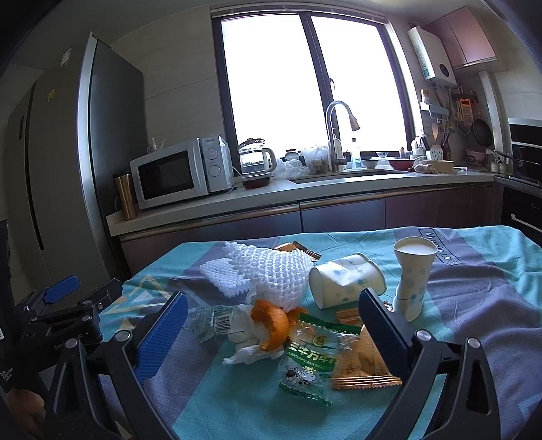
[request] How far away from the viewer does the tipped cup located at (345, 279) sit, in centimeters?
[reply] 22.4 centimeters
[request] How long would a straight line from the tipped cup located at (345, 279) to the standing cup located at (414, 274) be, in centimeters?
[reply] 8.0 centimeters
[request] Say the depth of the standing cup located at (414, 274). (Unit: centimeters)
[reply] 17.3 centimeters
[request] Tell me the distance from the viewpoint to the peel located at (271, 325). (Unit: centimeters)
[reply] 17.1 centimeters
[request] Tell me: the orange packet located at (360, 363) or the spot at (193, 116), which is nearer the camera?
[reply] the orange packet located at (360, 363)
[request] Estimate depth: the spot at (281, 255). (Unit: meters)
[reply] 0.266 meters
